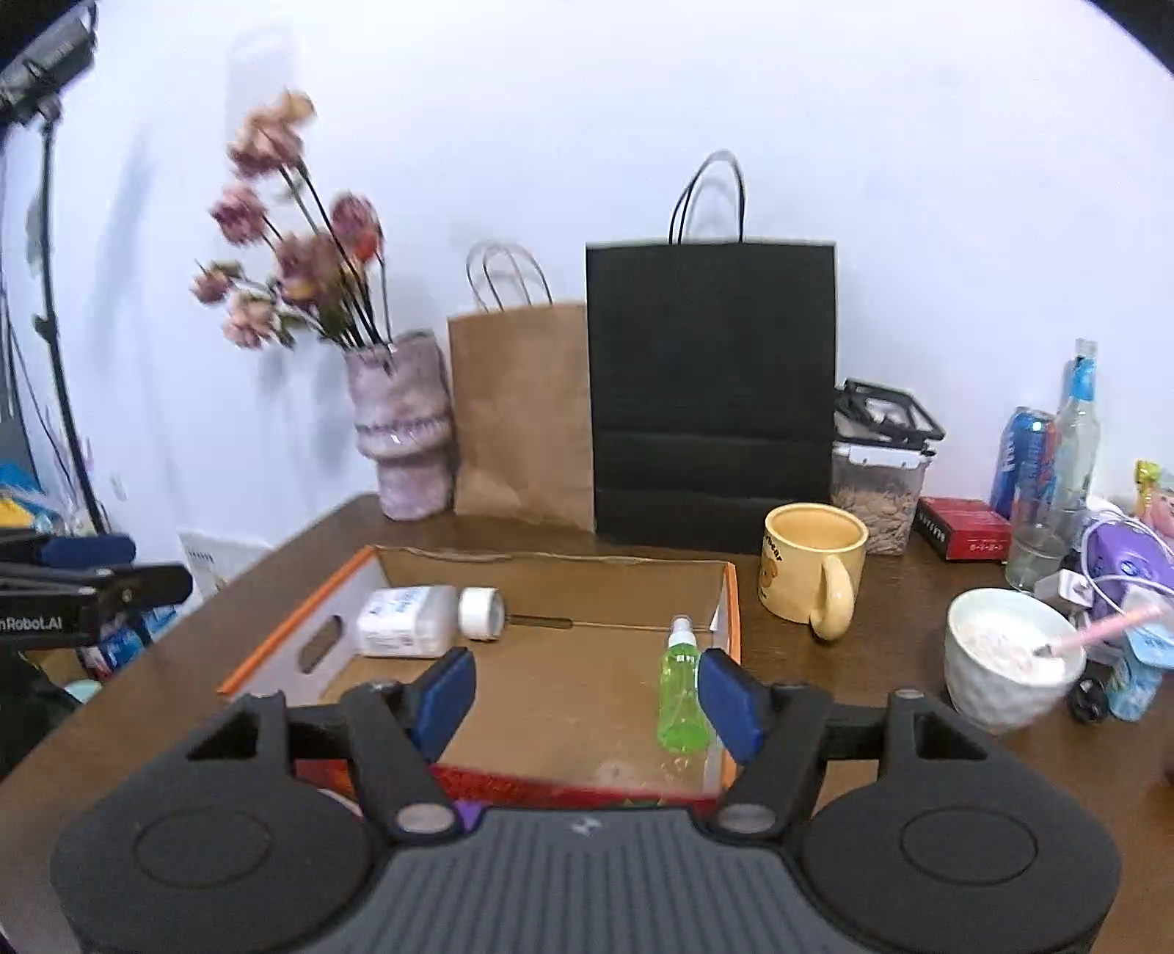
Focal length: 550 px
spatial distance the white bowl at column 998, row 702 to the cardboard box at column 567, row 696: 31.4 centimetres
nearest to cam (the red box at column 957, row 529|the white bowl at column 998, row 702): The white bowl
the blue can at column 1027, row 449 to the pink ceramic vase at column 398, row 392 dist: 76.0 centimetres
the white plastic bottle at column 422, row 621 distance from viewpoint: 42.4 centimetres
